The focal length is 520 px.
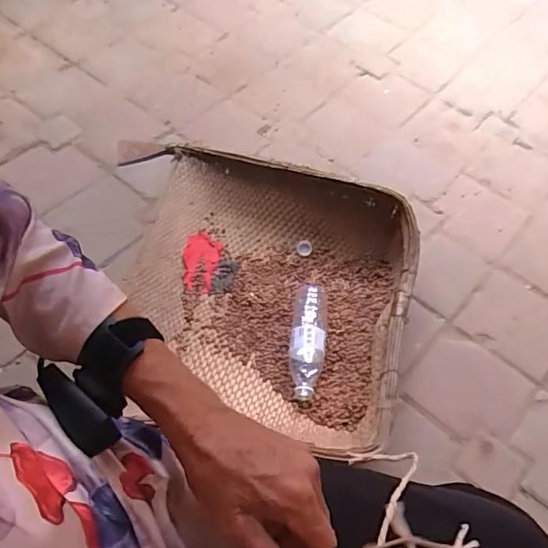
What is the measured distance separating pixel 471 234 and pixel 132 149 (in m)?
0.85

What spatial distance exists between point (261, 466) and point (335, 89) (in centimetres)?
137.5

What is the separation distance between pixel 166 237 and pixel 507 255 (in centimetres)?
77.9

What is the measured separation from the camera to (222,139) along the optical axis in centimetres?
136.4

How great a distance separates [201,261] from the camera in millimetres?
1093

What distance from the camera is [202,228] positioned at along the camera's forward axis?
114.2 centimetres

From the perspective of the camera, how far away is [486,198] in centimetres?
131.6

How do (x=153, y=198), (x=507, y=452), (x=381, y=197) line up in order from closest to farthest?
(x=507, y=452) < (x=381, y=197) < (x=153, y=198)

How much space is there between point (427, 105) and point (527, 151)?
29.7 centimetres

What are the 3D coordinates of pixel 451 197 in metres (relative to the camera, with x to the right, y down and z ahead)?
(0.438, -0.190, 1.303)

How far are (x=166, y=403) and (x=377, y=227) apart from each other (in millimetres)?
831

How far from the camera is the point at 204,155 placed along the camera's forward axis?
1.19 m

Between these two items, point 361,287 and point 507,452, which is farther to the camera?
point 361,287

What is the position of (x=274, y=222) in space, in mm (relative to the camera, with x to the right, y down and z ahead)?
(0, -114, 1157)

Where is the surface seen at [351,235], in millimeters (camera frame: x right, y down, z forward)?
(166, -82, 1119)

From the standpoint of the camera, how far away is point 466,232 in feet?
4.08

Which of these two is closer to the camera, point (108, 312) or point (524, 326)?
point (108, 312)

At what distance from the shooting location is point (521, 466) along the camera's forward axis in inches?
36.32

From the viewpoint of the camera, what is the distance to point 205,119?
4.614ft

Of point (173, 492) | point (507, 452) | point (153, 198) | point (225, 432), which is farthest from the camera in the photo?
point (153, 198)

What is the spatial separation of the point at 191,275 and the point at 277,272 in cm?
18.1

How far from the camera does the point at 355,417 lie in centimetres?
90.8

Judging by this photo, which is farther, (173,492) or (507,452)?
(507,452)
